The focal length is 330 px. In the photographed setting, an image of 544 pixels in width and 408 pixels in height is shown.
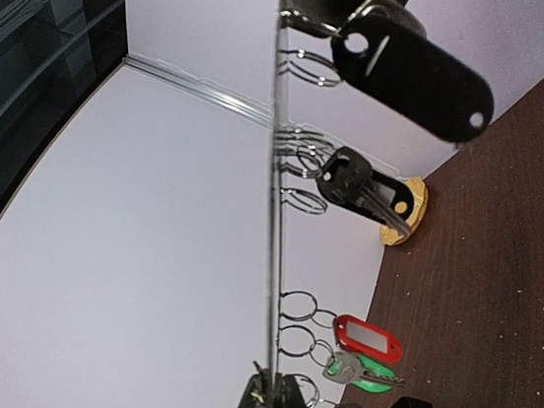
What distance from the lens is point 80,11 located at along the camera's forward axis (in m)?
2.025

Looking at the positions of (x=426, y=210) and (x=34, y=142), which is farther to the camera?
(x=34, y=142)

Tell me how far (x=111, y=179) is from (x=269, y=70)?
479mm

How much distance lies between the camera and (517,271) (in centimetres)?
37.7

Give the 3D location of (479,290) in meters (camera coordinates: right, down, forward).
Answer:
(0.327, 0.132, 0.439)

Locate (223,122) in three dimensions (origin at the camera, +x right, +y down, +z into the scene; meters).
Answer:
(-0.137, -0.230, 0.914)

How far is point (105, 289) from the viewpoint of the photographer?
65.0 cm

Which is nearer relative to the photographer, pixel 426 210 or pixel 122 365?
pixel 122 365

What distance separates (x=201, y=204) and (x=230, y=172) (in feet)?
0.384

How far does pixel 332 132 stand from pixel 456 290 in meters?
0.551

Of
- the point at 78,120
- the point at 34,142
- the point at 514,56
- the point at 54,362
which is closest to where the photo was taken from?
the point at 514,56

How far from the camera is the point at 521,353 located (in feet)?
0.990

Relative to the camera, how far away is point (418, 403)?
0.378 m

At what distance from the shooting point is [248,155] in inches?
35.03

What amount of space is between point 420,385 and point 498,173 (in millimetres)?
398

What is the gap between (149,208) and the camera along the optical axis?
0.754m

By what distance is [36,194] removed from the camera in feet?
2.248
